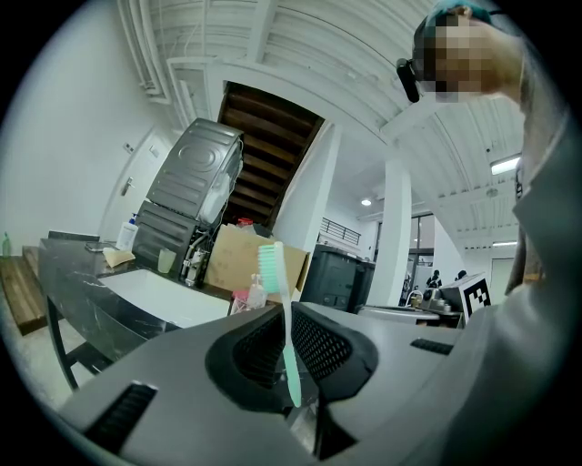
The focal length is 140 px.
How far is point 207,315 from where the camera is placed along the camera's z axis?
372mm

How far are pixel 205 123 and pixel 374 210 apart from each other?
6.713m

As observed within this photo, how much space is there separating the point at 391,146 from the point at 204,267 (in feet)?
7.127

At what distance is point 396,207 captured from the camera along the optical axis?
1.229m

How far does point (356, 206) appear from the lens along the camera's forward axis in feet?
18.517

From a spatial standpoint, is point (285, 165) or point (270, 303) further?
point (285, 165)

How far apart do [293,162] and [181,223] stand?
61.72 inches

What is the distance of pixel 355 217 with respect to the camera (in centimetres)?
593.3

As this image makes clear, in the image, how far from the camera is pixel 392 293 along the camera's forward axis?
102.1cm

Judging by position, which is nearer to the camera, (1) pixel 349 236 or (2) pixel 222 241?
(2) pixel 222 241

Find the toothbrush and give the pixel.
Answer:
[275,282]

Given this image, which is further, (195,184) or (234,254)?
(195,184)

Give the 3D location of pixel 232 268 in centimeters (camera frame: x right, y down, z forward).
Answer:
(-31.3, 18.8, 68.0)

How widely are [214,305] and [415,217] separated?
26.419 ft

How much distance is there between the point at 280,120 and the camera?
1.438 metres

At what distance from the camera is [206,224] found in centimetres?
98.6

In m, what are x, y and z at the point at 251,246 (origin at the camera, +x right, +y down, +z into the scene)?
(-0.214, 0.069, 0.712)

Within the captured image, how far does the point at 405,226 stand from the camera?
1.153 m
